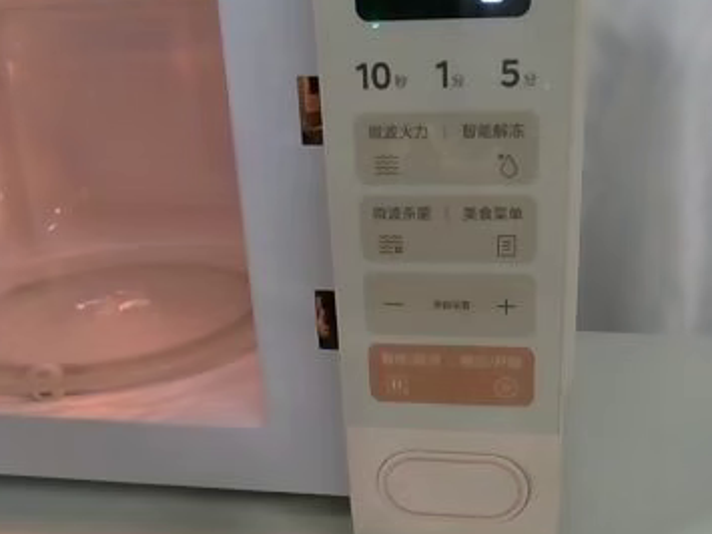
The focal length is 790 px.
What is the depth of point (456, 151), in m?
0.251
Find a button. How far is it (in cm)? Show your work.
Pixel: (424, 482)
Edges: (379, 482), (528, 488)
Span in the image = sqrt((528 - 379)^2 + (488 - 482)^2) = 149 px
True span ≈ 5.6 cm
Distance = focal length * true span / span in the image = 790 * 5.6 / 149 = 29.7 cm
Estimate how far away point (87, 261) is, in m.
0.555
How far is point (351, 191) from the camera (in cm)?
26.0
